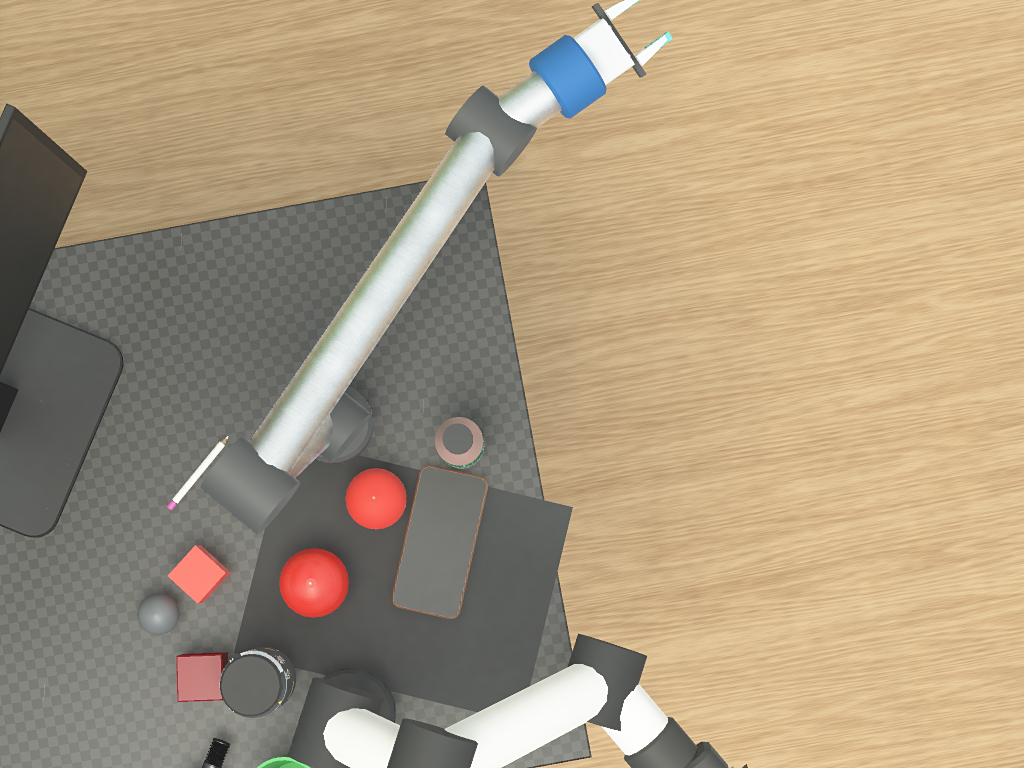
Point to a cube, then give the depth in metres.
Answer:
(199, 574), 2.240 metres

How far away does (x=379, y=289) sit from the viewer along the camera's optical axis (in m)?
2.106

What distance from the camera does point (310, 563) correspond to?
222.1 cm

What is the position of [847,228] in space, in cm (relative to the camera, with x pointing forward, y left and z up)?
(308.2, -47.0, 21.8)

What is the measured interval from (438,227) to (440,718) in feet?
1.684

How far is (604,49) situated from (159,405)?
59.1 cm

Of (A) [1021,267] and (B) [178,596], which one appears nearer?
(B) [178,596]

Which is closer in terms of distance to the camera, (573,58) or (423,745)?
(423,745)

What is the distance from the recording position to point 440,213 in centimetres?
214.4

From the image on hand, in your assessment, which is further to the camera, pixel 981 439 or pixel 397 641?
pixel 981 439

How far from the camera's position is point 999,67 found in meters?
3.099

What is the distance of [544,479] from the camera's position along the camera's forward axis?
305.7 centimetres

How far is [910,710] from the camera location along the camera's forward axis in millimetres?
3030

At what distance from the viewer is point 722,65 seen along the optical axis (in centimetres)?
310.1

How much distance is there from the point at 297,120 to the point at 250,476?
3.857 ft

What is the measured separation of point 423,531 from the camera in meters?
2.274

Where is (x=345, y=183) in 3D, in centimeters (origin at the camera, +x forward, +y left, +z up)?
(309.0, 23.4, 28.2)

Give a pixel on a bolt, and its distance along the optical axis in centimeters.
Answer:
(216, 754), 223.6 centimeters

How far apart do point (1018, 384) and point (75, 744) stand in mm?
1452
